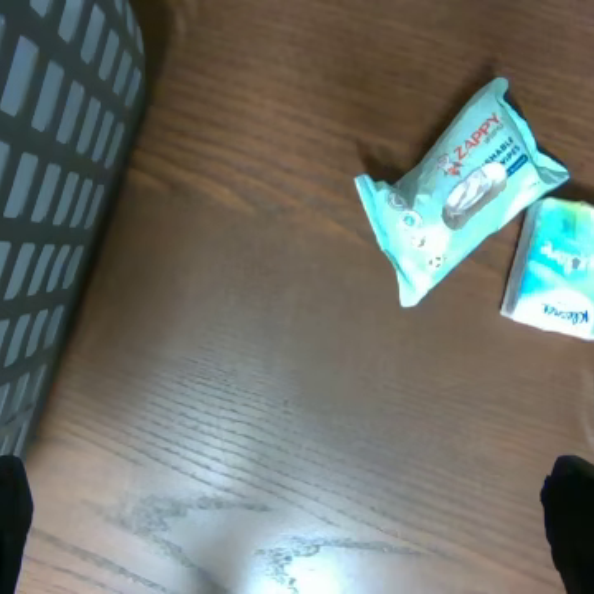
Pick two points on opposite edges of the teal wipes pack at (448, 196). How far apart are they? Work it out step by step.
True size ≈ 10.3 cm
Edge pixels: (380, 245), (532, 137)
Apparent size = √((532 - 380)² + (245 - 137)²) = 186 px
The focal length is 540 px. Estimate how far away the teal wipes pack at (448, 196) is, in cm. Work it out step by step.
Depth = focal length · true size / apparent size = 540 · 10.3 / 186 = 29.9 cm
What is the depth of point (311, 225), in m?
0.342
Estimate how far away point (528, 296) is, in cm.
30.6
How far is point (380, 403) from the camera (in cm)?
34.3
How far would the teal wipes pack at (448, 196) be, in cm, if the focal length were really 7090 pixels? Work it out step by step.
Depth = focal length · true size / apparent size = 7090 · 10.3 / 186 = 392.6 cm
